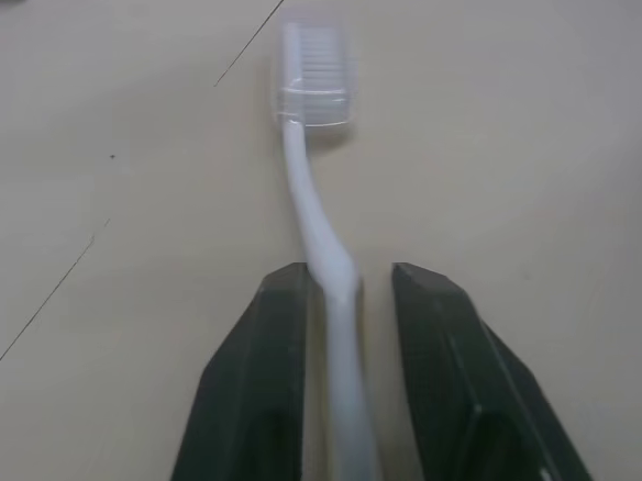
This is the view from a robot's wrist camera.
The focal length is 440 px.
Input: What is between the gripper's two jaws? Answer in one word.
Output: Toothbrush
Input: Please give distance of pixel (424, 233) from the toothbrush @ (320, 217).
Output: Best guess: 0.025 m.
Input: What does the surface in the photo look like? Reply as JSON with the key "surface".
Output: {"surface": "plain, pale and smooth, with a few thin dark lines"}
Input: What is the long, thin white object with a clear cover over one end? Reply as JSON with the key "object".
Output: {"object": "toothbrush"}
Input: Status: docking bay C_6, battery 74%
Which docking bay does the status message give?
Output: Docking bay C_6
